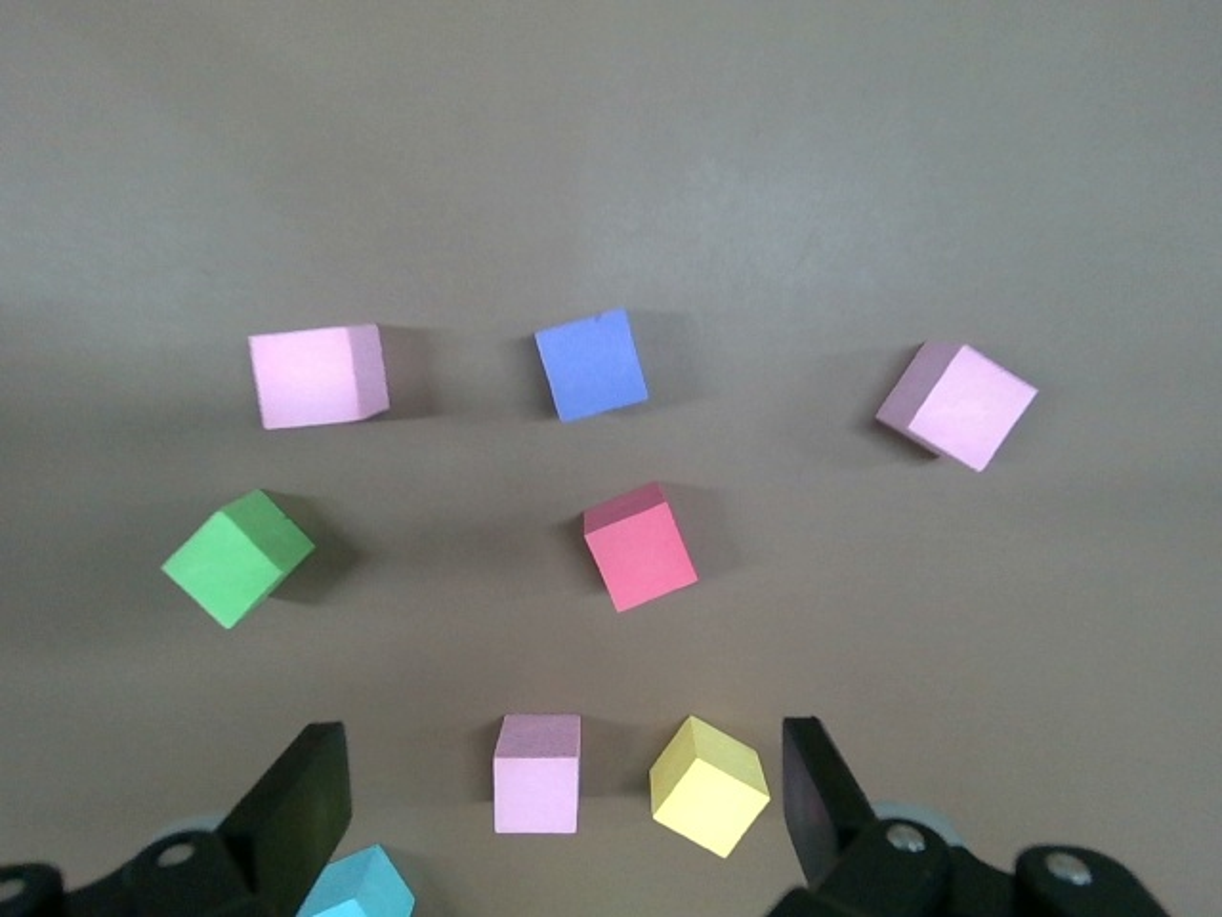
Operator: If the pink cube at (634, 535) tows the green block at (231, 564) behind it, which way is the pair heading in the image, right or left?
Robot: right
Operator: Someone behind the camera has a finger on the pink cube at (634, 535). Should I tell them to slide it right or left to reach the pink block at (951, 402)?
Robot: right
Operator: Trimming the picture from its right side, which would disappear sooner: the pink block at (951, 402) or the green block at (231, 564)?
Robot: the pink block
